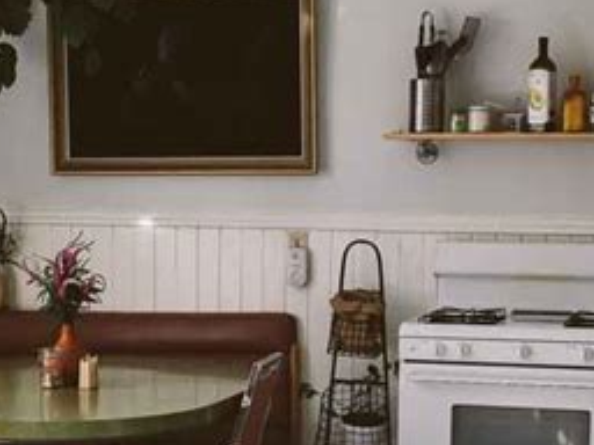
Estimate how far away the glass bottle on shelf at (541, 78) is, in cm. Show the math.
Edges: (543, 35), (540, 133)
Physical span: about 32.6 cm
Span in the image = sqrt((543 - 540)^2 + (133 - 35)^2) = 98 px
Focal length: about 1700 px
Depth = focal length * physical span / span in the image = 1700 * 32.6 / 98 = 565.5 cm
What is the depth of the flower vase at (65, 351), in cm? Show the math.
Edges: (64, 322), (71, 387)
Physical span: about 19.6 cm
Span in the image = sqrt((71 - 64)^2 + (387 - 322)^2) = 65 px
Depth = focal length * physical span / span in the image = 1700 * 19.6 / 65 = 512.6 cm
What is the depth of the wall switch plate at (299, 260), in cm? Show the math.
Edges: (299, 231), (299, 289)
Physical span: about 21.4 cm
Span in the image = 289 - 231 = 58 px
Depth = focal length * physical span / span in the image = 1700 * 21.4 / 58 = 627.2 cm
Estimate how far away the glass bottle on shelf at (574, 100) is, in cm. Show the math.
Edges: (575, 74), (574, 134)
Physical span: about 19.8 cm
Span in the image = sqrt((575 - 574)^2 + (134 - 74)^2) = 60 px
Depth = focal length * physical span / span in the image = 1700 * 19.8 / 60 = 561.0 cm
